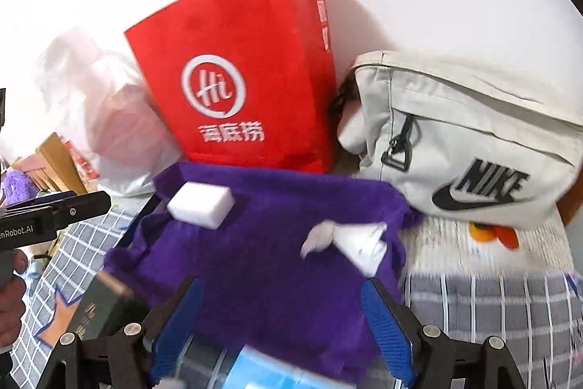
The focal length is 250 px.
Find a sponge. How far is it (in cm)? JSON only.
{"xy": [197, 204], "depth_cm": 30.5}
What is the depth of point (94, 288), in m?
0.217
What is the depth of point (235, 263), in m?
0.274
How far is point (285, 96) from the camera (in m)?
0.237
